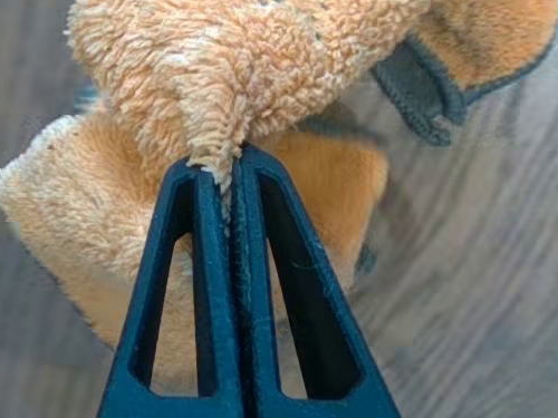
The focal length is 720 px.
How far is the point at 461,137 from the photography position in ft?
0.869

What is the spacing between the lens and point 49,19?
0.858 ft

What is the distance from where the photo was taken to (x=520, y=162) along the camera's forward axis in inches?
10.48

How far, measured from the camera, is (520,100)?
25.8 cm
